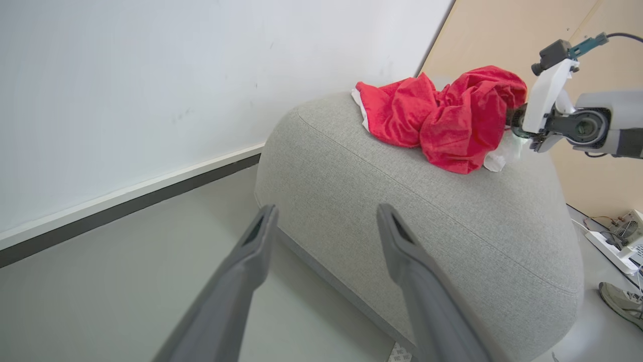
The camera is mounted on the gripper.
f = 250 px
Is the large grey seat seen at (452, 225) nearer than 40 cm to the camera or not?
Yep.

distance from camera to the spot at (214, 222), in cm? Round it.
Around 54 cm.

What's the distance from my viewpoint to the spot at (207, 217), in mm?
Around 548 mm.

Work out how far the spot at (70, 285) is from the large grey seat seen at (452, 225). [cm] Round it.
Around 58 cm.

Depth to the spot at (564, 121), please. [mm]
Around 269 mm.

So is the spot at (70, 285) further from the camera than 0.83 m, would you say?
Nope.

